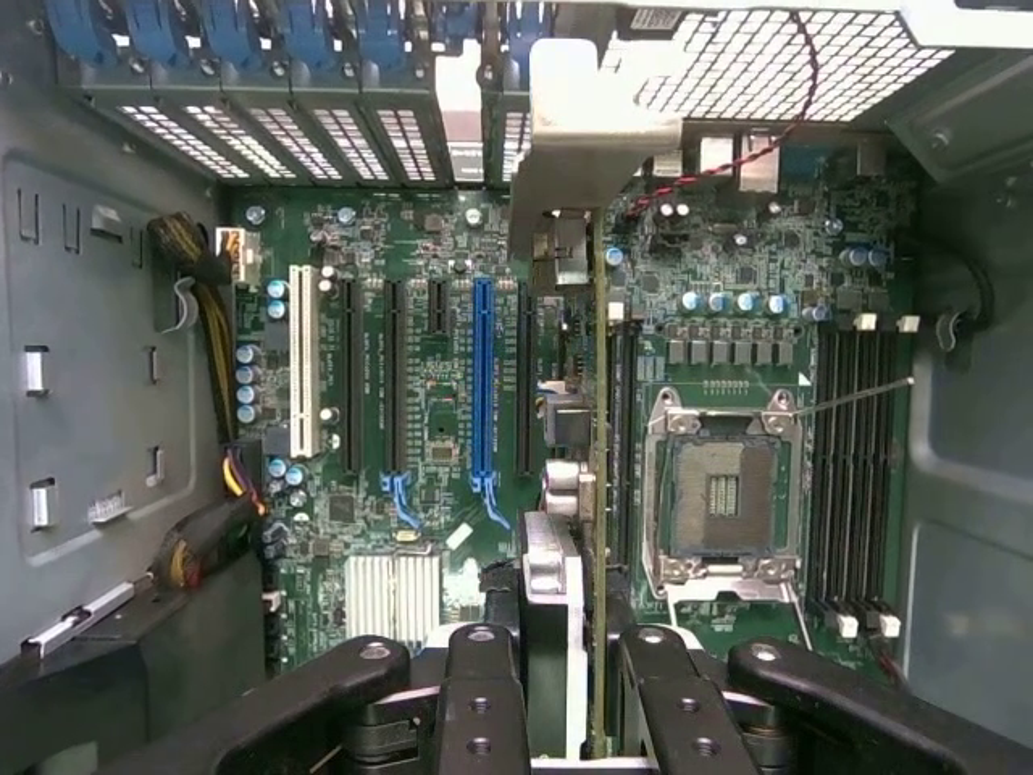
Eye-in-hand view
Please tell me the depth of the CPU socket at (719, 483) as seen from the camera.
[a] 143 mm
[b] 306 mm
b
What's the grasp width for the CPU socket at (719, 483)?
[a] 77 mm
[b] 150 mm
a
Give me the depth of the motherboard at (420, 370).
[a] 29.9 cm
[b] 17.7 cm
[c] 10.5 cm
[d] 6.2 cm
a
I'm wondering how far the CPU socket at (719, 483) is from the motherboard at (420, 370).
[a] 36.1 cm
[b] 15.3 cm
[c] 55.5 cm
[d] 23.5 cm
b
